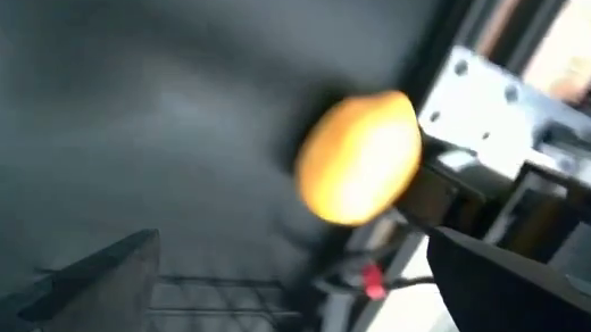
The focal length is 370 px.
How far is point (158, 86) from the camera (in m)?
0.184
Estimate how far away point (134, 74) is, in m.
0.178
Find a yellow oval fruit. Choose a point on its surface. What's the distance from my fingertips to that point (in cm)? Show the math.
Where the fingertips would meet: pixel (309, 251), depth ≈ 10.9 cm
Yellow oval fruit: pixel (357, 160), depth ≈ 18.9 cm
Ahead = object depth - fingertip depth = 18.9 - 10.9 = 8.0 cm
Right of the fingertips ≈ 3.2 cm
Down from the fingertips ≈ -3.2 cm
Total distance = sqrt(ahead^2 + right^2 + down^2) = sqrt(8.0^2 + 3.2^2 + (-3.2)^2) = 9.2 cm
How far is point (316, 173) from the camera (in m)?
0.198
